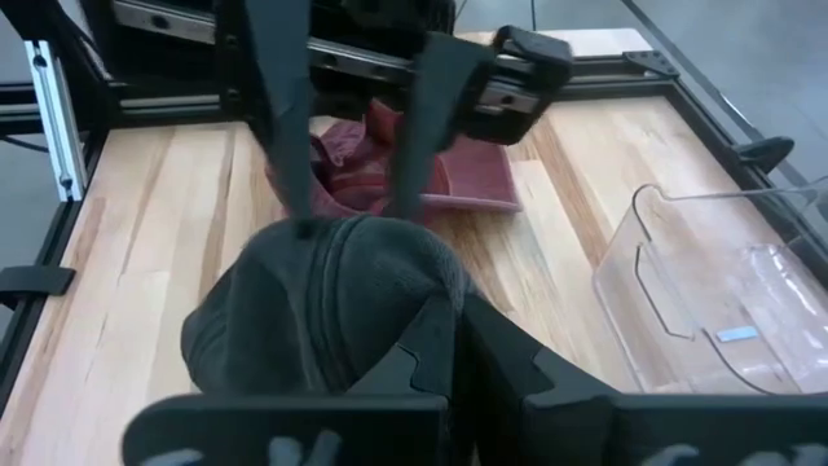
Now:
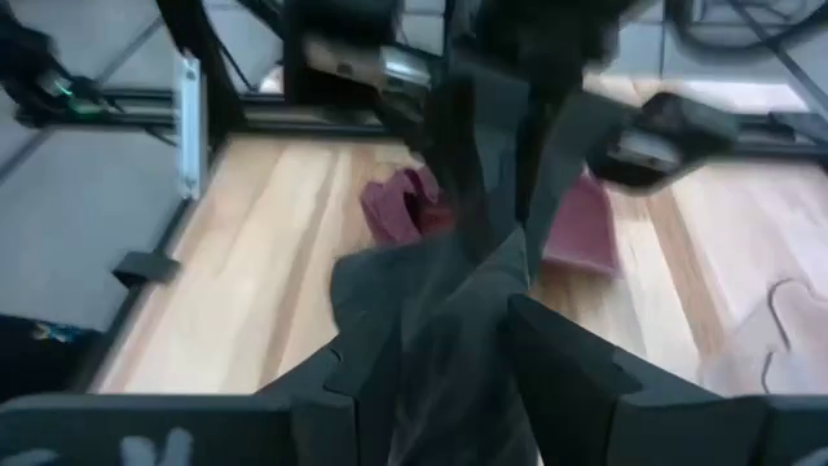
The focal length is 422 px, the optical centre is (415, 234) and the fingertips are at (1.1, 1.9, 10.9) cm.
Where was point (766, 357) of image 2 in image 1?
[636, 252]
